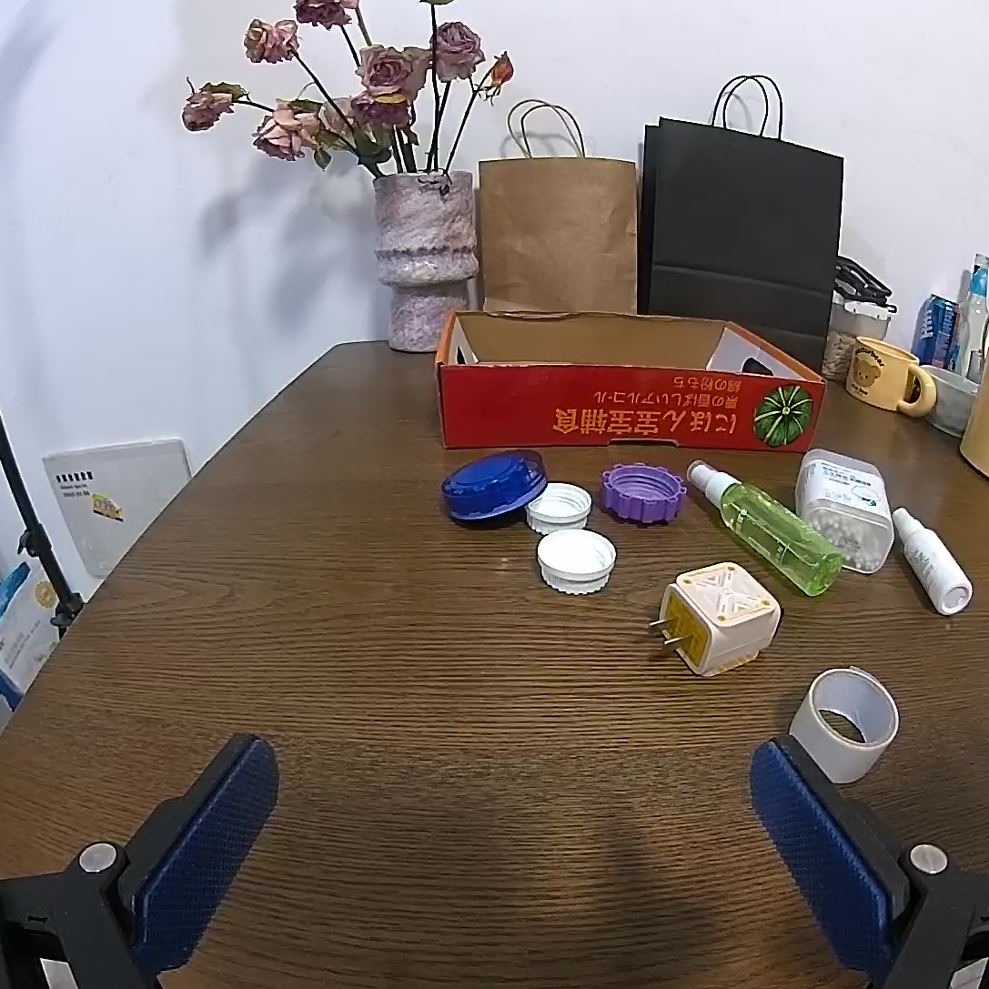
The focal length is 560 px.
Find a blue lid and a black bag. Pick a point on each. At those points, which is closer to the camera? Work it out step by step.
Blue lid: pixel (498, 483), depth ~ 32.9 cm
Black bag: pixel (741, 212), depth ~ 54.1 cm
Depths: 32.9 < 54.1
Closer to the camera: blue lid
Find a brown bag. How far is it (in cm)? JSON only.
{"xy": [559, 221], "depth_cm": 60.9}
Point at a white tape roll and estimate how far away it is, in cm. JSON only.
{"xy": [852, 693], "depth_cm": 21.5}
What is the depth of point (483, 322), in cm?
57.6
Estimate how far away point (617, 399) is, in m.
0.412
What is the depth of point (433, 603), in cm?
28.8
